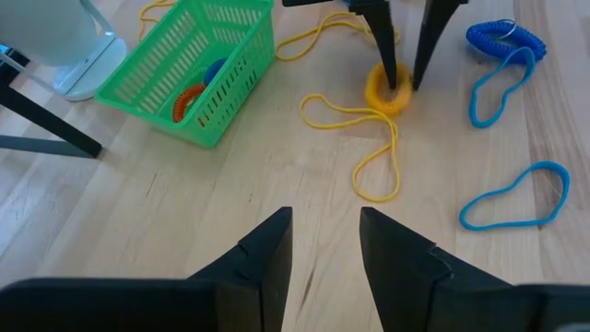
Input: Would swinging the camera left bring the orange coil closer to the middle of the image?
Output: yes
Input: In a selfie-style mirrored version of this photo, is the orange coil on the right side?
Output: yes
